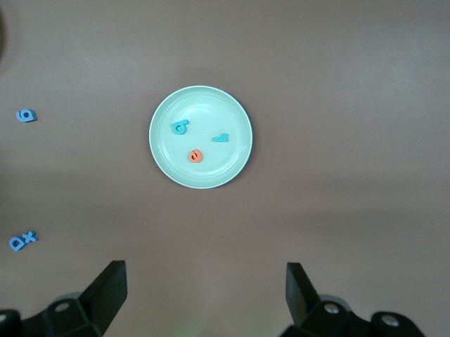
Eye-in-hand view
[request] how wide would u say the blue plate at (216, 130) is
1: 19.8 cm
2: 32.2 cm
[reply] 1
[request] From where this photo was taken, how far away is the blue plate at (216, 130)?
1: 25.0 cm
2: 53.8 cm
[reply] 2
